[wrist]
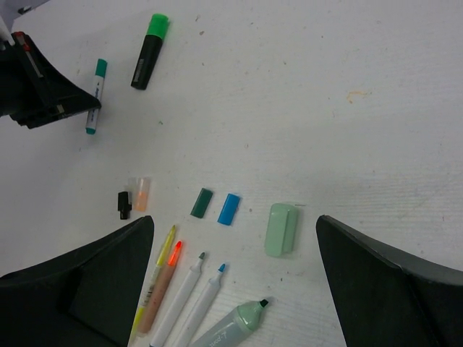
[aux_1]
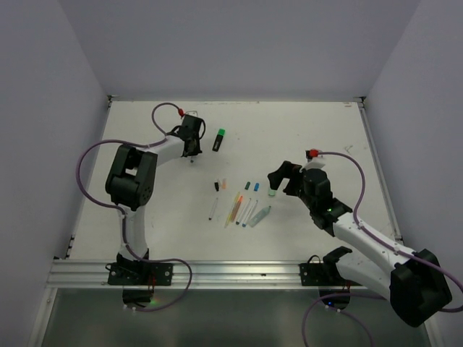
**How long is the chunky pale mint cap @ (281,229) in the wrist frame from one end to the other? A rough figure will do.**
Roughly 45mm

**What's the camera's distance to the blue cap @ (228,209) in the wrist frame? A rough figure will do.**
Roughly 275mm

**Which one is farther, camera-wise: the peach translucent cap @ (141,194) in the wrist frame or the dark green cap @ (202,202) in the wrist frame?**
The peach translucent cap

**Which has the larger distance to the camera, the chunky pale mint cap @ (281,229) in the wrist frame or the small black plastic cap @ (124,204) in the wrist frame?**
The small black plastic cap

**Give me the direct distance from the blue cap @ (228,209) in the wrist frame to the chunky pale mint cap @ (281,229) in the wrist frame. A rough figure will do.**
Roughly 60mm

